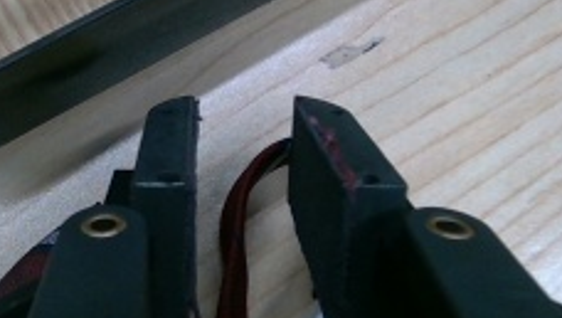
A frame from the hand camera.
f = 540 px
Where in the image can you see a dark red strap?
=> (237, 237)
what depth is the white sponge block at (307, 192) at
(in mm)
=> not in view
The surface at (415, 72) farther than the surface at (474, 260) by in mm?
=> 73 mm
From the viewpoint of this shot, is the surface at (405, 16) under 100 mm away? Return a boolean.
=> false
